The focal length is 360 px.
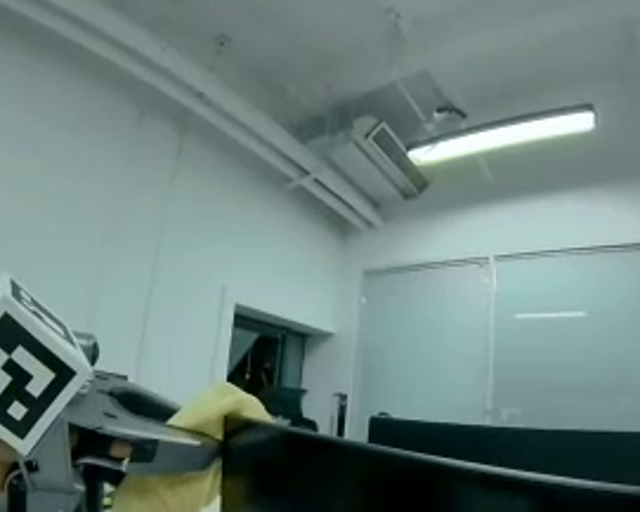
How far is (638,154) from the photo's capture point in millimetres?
2104

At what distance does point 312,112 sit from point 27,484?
3259 mm

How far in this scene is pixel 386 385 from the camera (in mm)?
2757

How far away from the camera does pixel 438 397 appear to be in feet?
8.012

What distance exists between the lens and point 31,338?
15.9 cm

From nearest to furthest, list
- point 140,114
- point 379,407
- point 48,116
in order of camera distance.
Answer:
1. point 48,116
2. point 140,114
3. point 379,407

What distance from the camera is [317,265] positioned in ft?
10.570

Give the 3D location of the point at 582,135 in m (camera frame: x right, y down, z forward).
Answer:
(1.996, -1.038, 2.423)

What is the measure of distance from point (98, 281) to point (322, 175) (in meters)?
1.690

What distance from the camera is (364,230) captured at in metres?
3.481

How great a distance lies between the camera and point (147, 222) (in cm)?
212.6

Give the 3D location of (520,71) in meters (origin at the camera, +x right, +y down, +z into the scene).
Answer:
(1.479, -1.475, 2.470)

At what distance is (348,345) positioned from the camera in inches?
122.19

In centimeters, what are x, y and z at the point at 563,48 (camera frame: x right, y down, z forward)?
(166.4, -157.3, 216.8)

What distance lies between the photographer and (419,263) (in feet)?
9.714

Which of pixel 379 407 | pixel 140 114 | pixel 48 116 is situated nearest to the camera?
pixel 48 116

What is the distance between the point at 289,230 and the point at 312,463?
9.450 ft

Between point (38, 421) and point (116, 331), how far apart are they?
1.998m

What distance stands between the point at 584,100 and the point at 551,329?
75.16 inches

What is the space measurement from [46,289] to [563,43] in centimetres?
352.8

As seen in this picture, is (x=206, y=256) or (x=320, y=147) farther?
(x=320, y=147)

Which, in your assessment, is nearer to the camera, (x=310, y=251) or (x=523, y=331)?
(x=523, y=331)

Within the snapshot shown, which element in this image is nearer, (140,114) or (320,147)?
(140,114)
